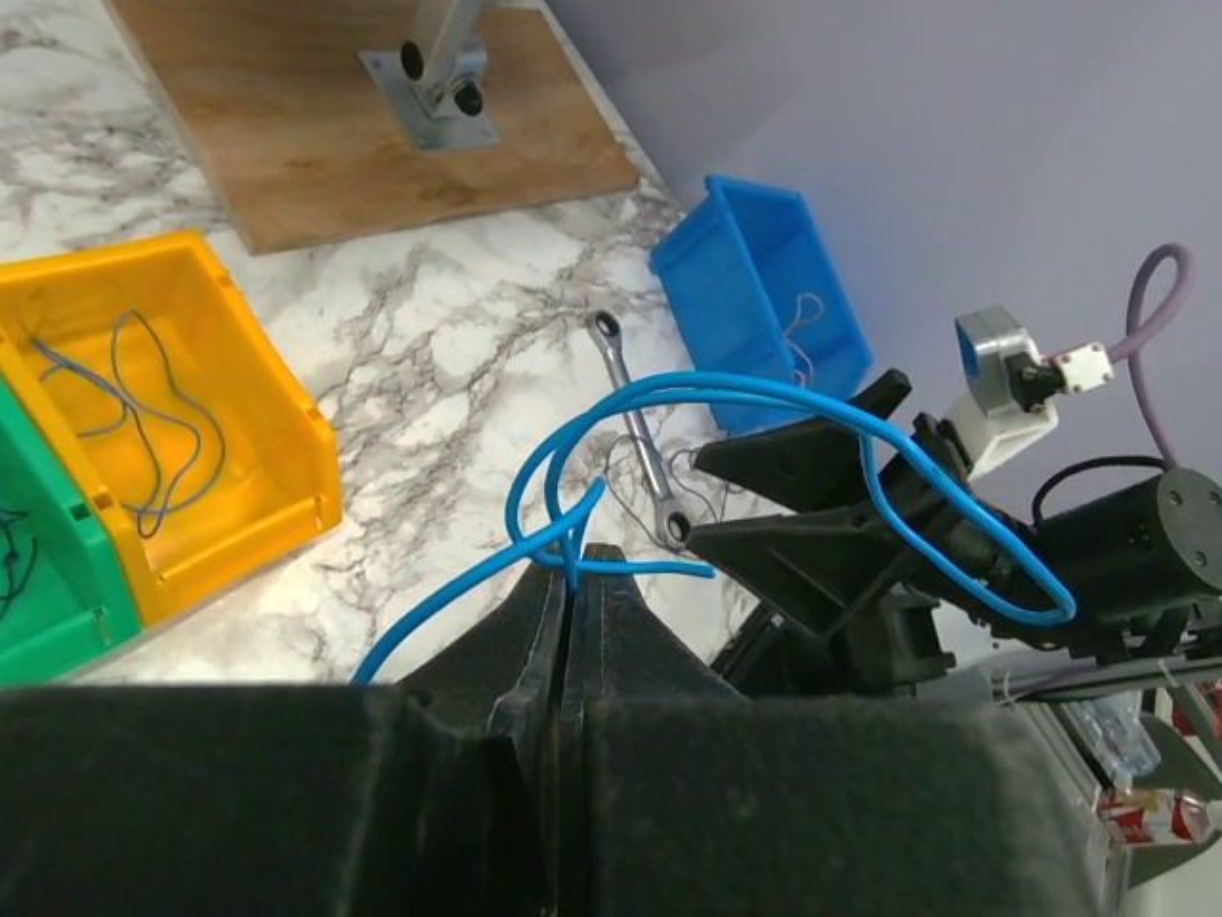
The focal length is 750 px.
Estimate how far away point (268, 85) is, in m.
0.557
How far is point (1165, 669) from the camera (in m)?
0.758
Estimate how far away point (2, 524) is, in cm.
37.2
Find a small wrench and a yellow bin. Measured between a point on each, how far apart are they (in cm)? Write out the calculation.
Small wrench: at (673, 524), depth ≈ 66.2 cm
Yellow bin: at (256, 495), depth ≈ 45.6 cm
Gap across the image ≈ 27.2 cm
Depth gap = 66.2 - 45.6 = 20.6 cm
Straight-line distance = sqrt(gap across the image^2 + depth gap^2) = sqrt(27.2^2 + 20.6^2) = 34.1 cm
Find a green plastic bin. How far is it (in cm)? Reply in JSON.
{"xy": [73, 610], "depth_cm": 38.0}
